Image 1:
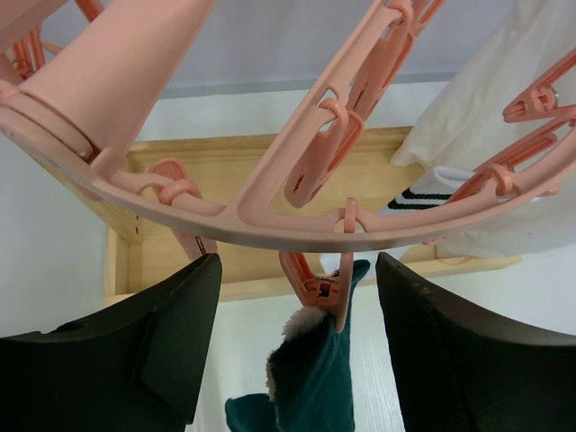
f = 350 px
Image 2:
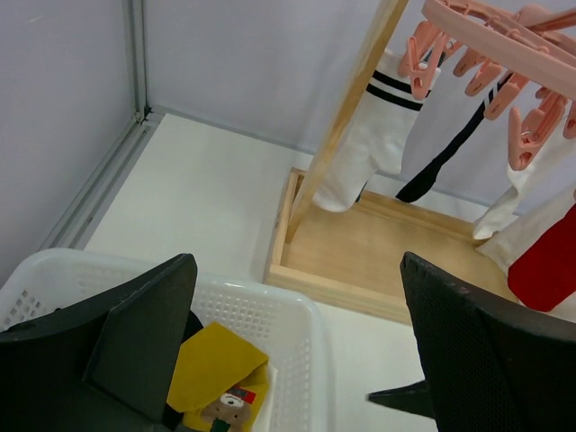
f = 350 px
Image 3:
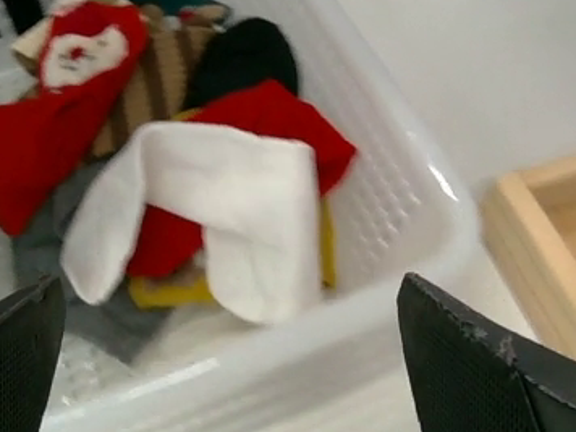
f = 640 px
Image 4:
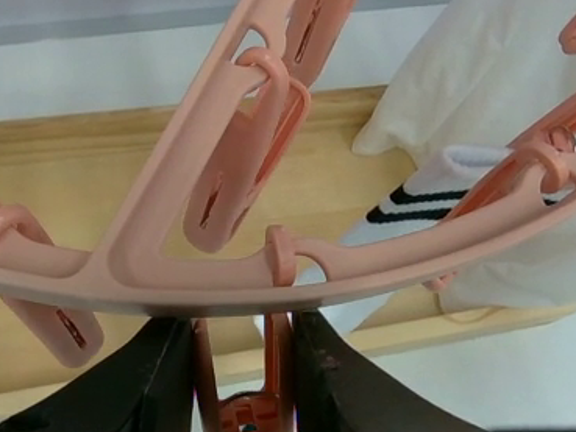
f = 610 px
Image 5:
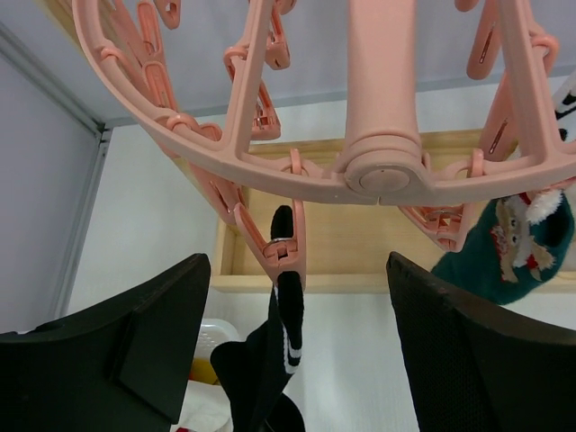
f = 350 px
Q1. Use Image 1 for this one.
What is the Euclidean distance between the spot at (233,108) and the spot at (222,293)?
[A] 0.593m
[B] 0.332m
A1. [B] 0.332m

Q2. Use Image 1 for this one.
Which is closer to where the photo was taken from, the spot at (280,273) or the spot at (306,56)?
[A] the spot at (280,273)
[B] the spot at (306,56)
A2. [A] the spot at (280,273)

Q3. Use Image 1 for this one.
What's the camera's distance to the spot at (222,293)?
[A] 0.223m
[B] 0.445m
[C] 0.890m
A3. [B] 0.445m

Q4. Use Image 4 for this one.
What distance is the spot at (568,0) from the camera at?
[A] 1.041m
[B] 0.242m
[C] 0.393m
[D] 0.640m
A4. [C] 0.393m

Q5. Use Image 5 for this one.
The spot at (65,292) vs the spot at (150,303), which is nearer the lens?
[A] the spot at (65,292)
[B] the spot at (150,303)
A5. [B] the spot at (150,303)

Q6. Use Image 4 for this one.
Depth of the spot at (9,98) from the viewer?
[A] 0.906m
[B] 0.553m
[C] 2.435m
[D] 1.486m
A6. [B] 0.553m

